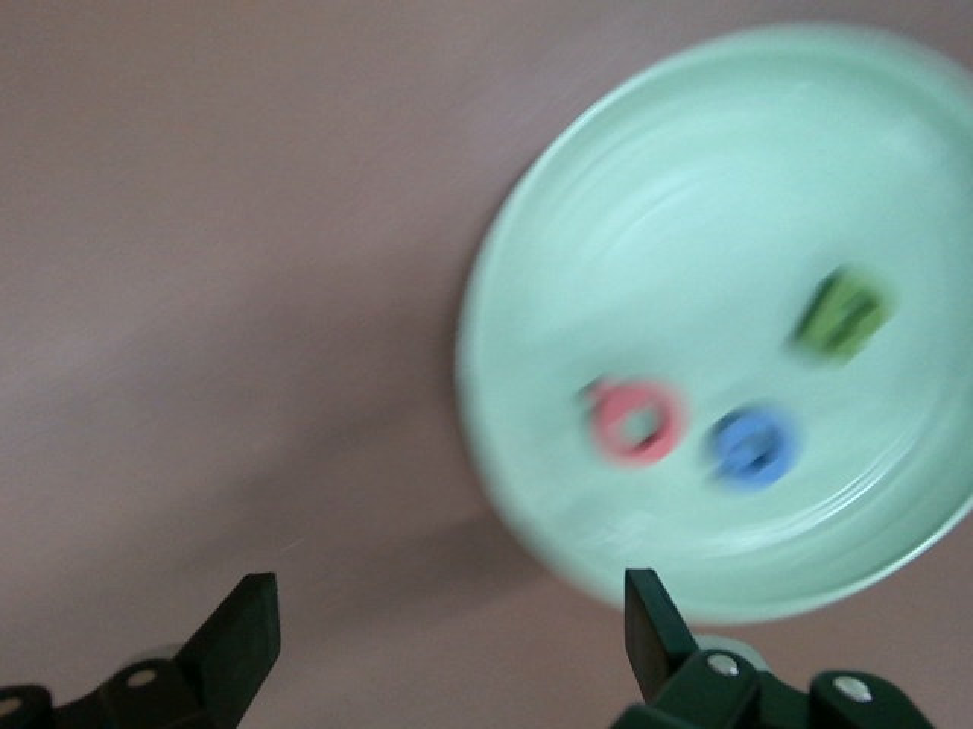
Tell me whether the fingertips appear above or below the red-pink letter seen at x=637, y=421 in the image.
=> In the image, the fingertips are below the red-pink letter seen at x=637, y=421.
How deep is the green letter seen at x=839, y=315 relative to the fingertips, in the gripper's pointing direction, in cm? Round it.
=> 6 cm more.
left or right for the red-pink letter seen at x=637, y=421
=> Right for the red-pink letter seen at x=637, y=421.
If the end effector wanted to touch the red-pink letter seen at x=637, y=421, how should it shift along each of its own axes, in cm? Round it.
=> The gripper should go 7 cm right, 3 cm up and 6 cm forward.
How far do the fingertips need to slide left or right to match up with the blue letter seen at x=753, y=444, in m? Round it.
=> Estimate: 0.11 m right.
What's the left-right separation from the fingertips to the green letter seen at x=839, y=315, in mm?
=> Roughly 139 mm right.
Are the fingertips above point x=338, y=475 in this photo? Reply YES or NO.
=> NO.
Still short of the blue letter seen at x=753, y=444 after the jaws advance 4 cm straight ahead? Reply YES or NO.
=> YES
